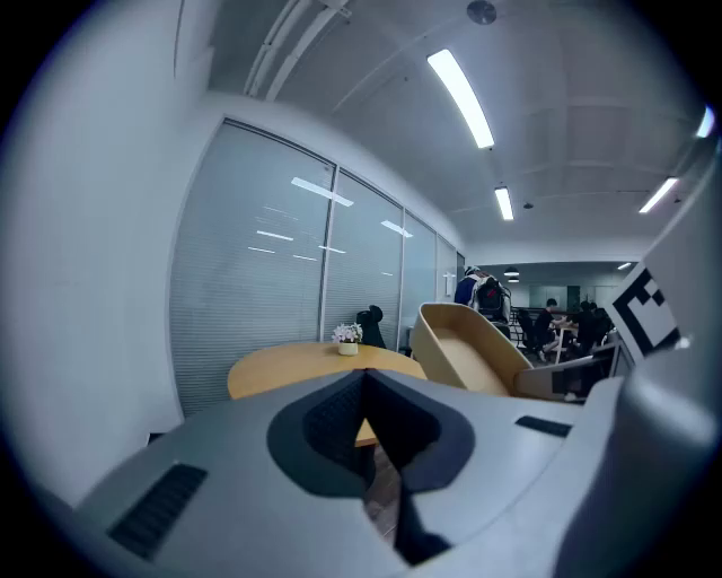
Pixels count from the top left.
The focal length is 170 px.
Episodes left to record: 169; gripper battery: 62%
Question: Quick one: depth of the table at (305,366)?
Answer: 787 millimetres.

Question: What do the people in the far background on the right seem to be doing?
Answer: Sitting at desks or tables

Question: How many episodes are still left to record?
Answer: There are 169 episodes left to record.

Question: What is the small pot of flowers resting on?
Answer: A rounded wooden table

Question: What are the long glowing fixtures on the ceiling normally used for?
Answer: They are used to light up the room.

